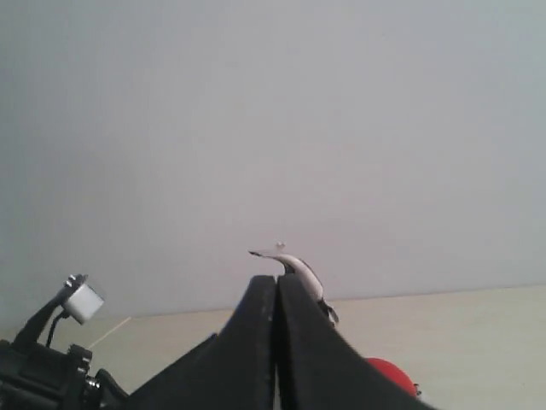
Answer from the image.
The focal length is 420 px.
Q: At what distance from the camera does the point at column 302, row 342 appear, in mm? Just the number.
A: 81
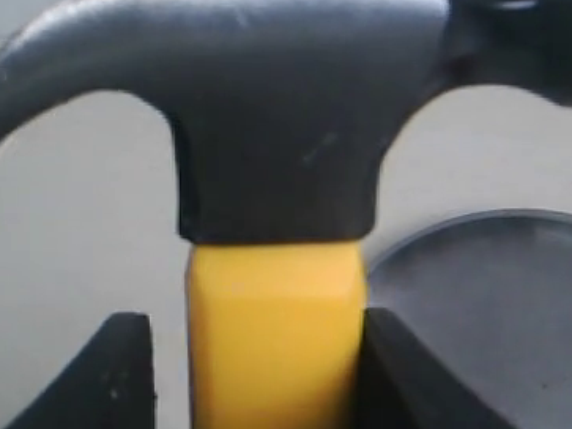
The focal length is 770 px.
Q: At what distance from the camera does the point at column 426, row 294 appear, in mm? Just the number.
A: 411
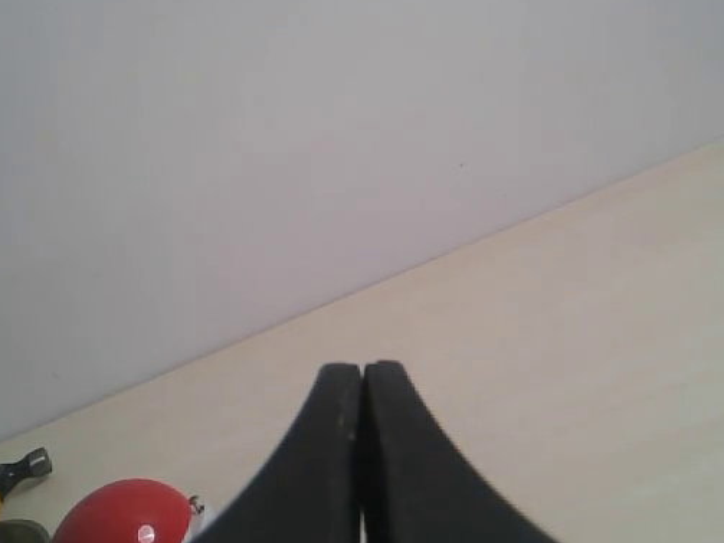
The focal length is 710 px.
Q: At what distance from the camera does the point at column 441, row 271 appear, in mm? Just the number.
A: 691
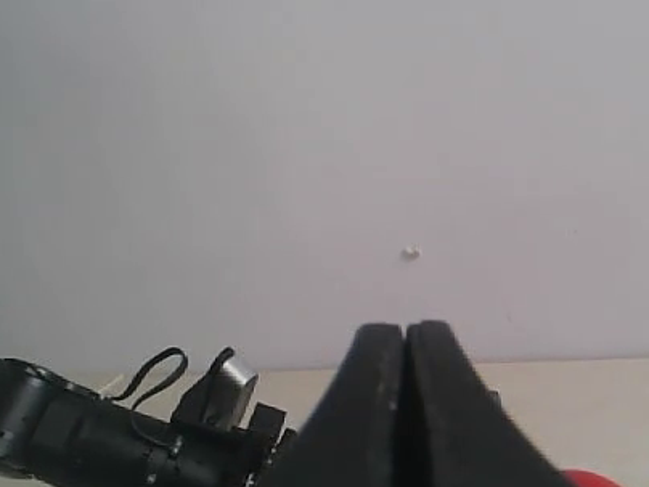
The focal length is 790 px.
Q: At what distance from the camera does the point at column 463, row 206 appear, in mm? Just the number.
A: 758
